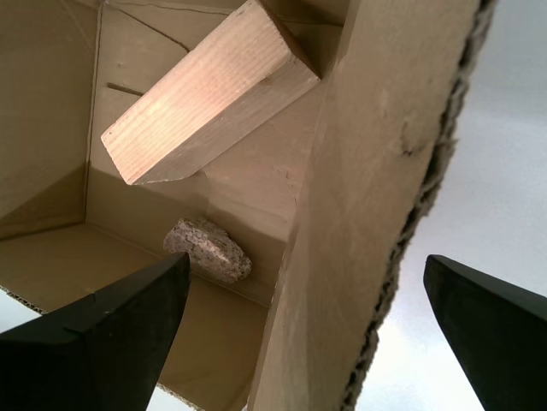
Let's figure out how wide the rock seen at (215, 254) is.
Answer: 3.5 cm
